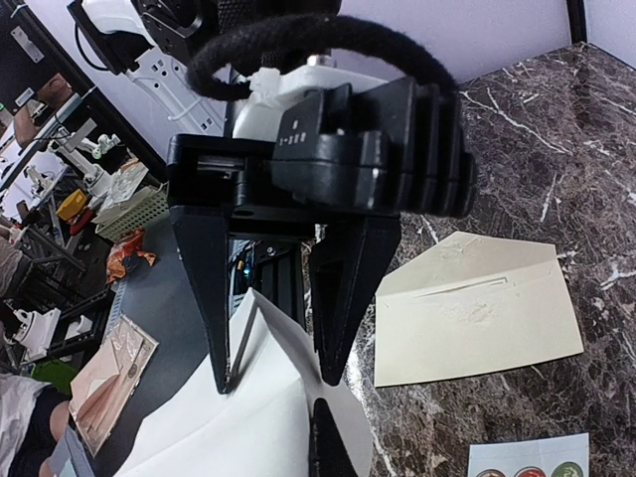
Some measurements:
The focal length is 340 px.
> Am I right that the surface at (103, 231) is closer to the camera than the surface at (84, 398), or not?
nope
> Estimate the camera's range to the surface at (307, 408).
3.3 inches
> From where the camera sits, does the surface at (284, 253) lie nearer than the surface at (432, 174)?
nope
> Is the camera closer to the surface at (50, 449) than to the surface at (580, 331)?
nope
